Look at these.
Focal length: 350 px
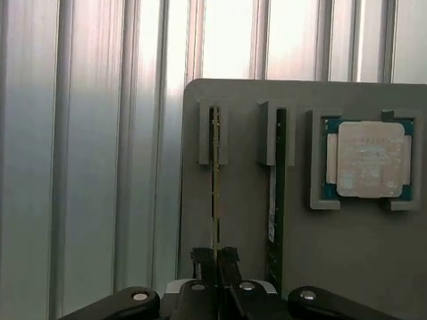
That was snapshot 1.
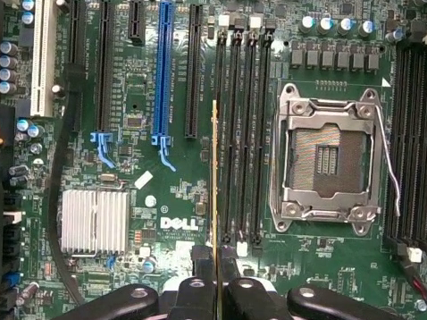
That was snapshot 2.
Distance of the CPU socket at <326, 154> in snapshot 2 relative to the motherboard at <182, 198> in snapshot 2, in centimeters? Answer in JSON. {"answer_cm": 10.5}
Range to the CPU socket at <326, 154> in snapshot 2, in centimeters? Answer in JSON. {"answer_cm": 24.3}
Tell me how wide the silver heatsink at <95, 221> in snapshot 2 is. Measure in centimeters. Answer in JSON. {"answer_cm": 4.6}
